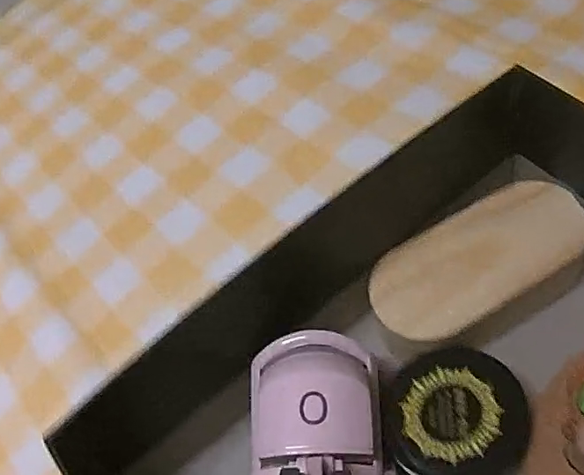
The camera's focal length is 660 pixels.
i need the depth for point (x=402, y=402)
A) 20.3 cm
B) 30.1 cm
A)

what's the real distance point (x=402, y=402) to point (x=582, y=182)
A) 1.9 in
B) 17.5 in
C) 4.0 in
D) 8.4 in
C)

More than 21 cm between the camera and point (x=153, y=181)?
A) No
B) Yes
B)

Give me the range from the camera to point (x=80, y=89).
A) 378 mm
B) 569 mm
A)

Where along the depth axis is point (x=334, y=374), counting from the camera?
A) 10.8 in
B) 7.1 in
B)

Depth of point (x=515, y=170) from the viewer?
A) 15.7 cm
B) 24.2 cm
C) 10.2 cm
B)

